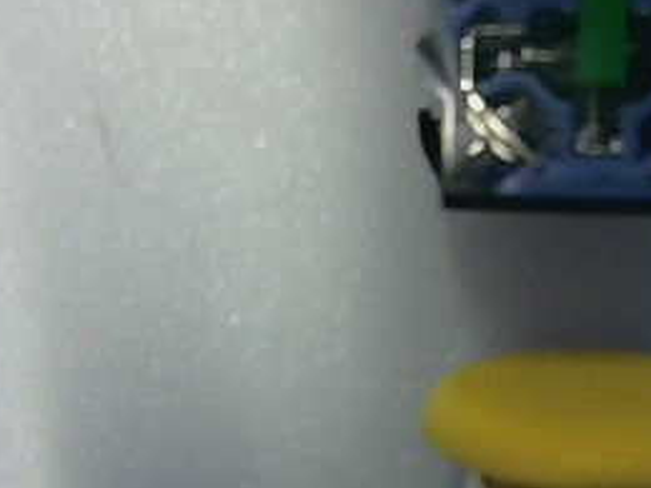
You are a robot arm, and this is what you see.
- What distance is the point at (x=416, y=376) from the camera at?
[A] 0.150 m
[B] 0.219 m
- [A] 0.150 m
- Depth estimate for the point at (x=33, y=364), please.
[A] 0.316 m
[B] 0.156 m
[C] 0.222 m
[D] 0.109 m
- [B] 0.156 m
- Tell me the distance between the point at (x=229, y=461) and the point at (x=58, y=261).
[A] 0.034 m
[B] 0.016 m
- [A] 0.034 m
- Give me the direct distance from the point at (x=574, y=356) to the point at (x=33, y=364).
[A] 0.069 m
[B] 0.140 m
- [A] 0.069 m
- Tell me the distance from the viewpoint to the point at (x=219, y=201).
[A] 0.150 m
[B] 0.235 m
[C] 0.367 m
- [A] 0.150 m
